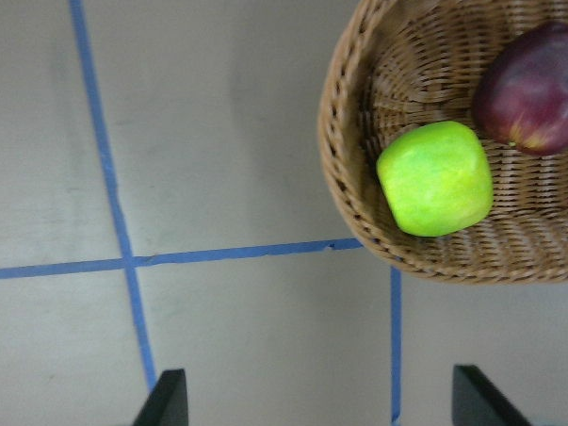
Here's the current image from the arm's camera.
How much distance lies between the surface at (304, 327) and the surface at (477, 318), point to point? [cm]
Best guess: 16.5 cm.
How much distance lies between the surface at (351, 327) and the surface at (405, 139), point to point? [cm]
Best guess: 19.4 cm.
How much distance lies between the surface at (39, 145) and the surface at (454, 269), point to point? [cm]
Best guess: 33.9 cm.
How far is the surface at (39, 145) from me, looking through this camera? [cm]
Around 35.3 cm.
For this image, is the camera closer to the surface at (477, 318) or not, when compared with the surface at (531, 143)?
no
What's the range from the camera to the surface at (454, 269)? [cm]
The surface at (454, 269) sits about 32.7 cm away.
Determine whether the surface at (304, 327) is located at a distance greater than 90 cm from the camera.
no
